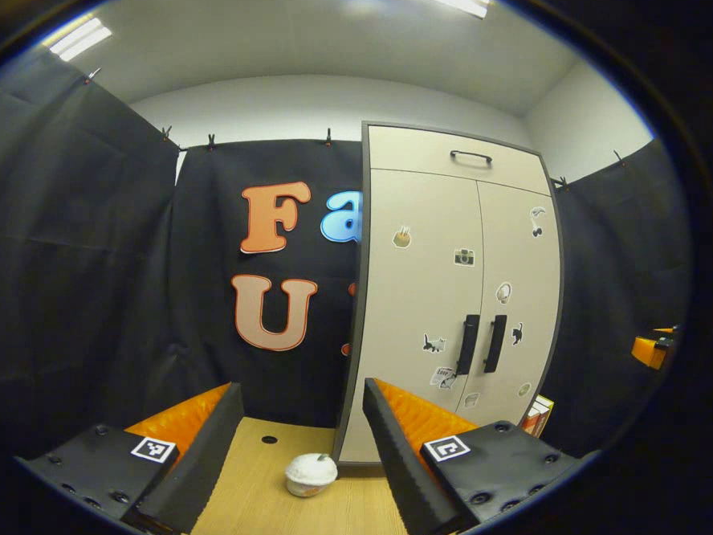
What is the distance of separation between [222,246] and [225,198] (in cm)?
24.4

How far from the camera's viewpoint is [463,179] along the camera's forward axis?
555 millimetres

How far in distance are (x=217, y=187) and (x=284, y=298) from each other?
642 mm

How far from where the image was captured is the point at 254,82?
1654mm

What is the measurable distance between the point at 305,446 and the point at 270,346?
503mm

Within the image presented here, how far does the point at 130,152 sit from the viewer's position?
541 mm

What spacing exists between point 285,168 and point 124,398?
1.23m

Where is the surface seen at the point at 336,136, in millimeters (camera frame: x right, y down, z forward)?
(-62, -709, 1080)

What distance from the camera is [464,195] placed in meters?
0.55

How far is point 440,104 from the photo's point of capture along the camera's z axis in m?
1.77

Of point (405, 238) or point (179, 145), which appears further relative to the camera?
point (179, 145)

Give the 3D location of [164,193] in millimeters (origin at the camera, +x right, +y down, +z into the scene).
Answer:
(-766, -358, 791)

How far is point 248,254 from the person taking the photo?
966 mm

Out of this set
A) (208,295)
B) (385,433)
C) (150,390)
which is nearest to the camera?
(385,433)

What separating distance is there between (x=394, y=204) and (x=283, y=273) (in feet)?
1.96

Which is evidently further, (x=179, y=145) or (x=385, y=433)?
(x=179, y=145)

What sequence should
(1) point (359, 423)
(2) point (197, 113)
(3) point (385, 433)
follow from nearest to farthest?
(3) point (385, 433), (1) point (359, 423), (2) point (197, 113)

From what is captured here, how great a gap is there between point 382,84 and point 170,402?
289.8cm

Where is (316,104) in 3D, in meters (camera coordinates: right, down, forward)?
(-0.235, -1.478, 1.661)

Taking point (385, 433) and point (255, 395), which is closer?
point (385, 433)

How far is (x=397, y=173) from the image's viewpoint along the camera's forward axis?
0.55 meters

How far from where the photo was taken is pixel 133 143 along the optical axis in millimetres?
545

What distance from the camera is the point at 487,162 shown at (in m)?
0.56
